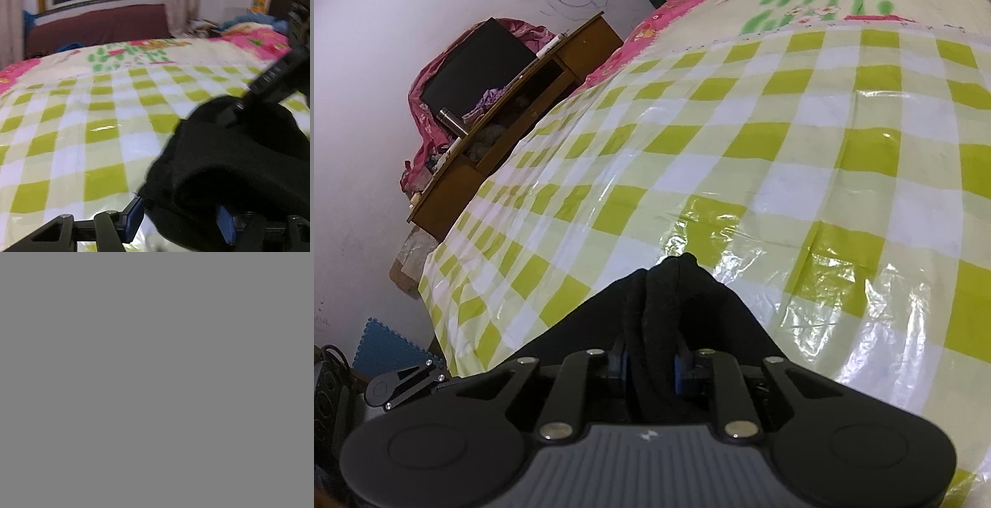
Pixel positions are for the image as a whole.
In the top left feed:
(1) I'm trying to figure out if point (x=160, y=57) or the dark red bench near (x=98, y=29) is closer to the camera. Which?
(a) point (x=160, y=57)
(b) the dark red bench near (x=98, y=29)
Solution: (a)
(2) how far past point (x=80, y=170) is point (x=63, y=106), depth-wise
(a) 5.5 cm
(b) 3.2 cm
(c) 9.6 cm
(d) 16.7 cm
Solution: (d)
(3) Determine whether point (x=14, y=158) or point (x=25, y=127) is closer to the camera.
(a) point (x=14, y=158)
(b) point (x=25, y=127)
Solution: (a)
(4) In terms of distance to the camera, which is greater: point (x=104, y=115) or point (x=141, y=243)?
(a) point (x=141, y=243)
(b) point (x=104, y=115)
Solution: (b)
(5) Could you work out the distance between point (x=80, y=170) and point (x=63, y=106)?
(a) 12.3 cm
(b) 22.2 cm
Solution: (b)
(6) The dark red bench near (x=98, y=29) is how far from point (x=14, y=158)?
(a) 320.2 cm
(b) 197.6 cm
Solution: (b)
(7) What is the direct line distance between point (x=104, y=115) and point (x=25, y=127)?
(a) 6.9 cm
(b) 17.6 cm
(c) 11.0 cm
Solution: (b)
